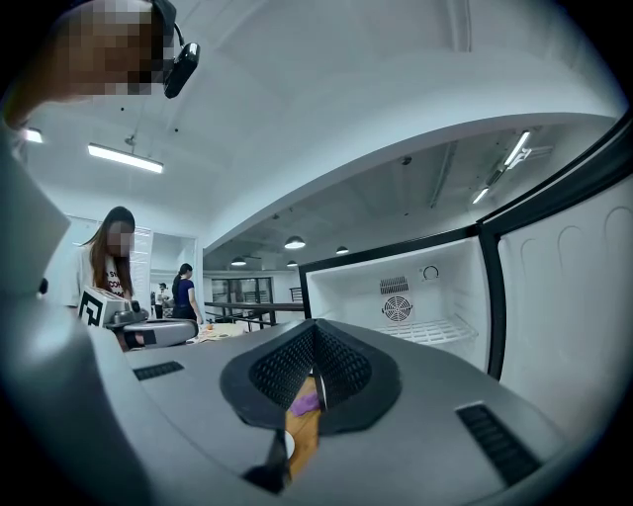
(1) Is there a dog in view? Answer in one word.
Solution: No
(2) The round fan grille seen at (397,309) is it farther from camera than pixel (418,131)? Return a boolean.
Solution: false
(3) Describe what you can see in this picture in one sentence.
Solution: A dark gripper points toward a purple item on a brown surface, with an open white appliance on the right and people in a large white room behind.
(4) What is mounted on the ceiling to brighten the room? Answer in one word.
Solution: Lights
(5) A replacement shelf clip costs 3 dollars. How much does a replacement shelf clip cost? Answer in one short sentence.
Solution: It costs 3 dollars.
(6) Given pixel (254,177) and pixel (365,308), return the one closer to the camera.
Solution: pixel (365,308)
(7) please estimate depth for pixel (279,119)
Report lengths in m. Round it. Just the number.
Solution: 1.8
